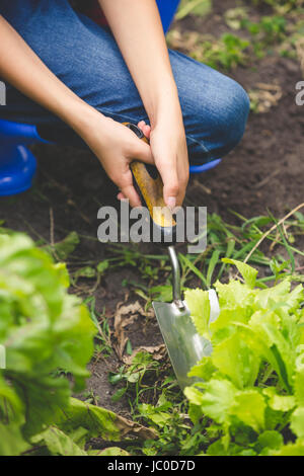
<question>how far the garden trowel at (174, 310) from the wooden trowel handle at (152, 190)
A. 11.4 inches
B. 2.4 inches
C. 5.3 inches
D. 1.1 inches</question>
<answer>C</answer>
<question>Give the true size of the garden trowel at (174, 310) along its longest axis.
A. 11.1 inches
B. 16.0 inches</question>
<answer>A</answer>
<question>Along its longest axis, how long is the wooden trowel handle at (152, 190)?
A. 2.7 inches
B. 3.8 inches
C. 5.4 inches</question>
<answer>C</answer>
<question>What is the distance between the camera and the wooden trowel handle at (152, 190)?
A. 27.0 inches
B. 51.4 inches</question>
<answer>A</answer>
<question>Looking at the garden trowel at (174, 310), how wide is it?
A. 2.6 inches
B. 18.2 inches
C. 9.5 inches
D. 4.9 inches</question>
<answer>A</answer>
